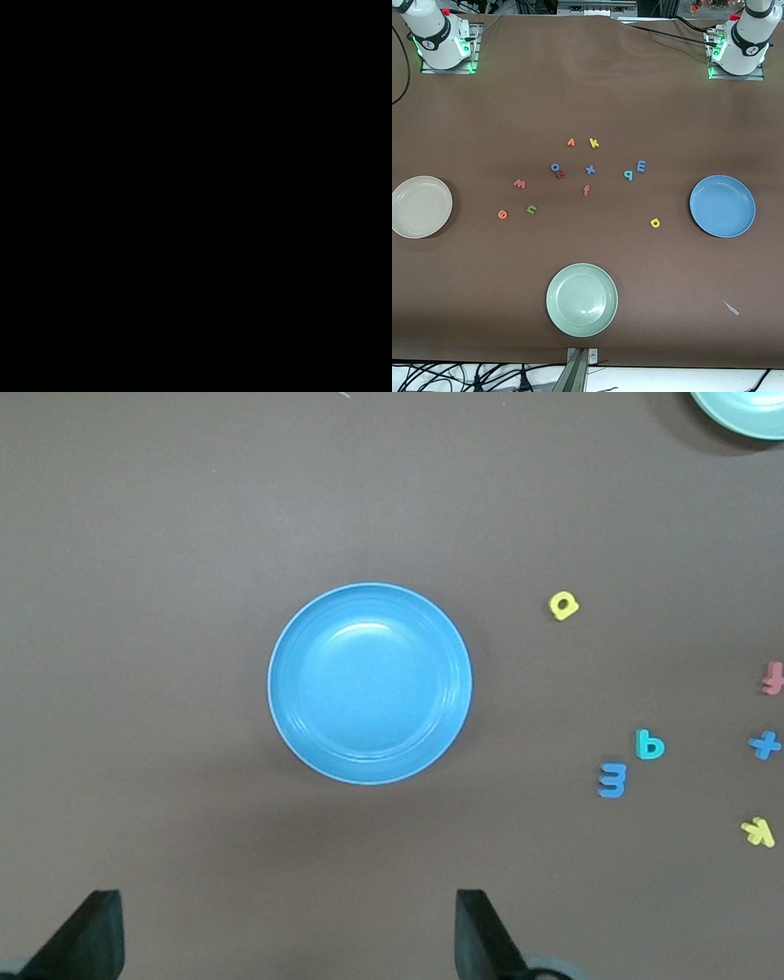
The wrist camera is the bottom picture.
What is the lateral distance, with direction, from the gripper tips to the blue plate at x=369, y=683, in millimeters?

52 millimeters to the right

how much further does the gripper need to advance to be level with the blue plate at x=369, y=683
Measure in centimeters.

40.7 centimeters

